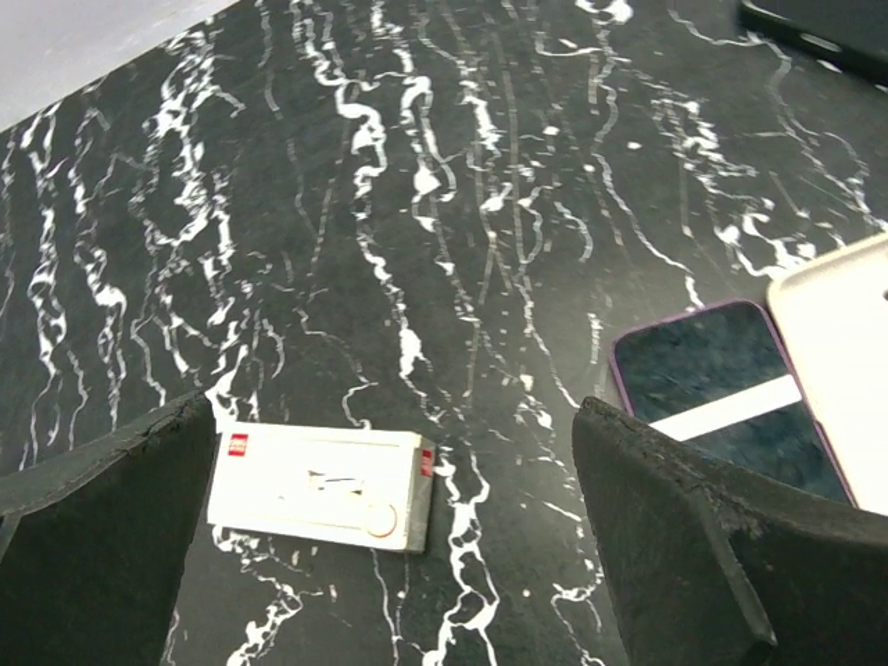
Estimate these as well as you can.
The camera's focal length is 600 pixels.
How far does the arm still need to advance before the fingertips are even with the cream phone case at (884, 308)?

Estimated 9.5 cm.

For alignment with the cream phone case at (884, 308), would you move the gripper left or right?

My answer: right.

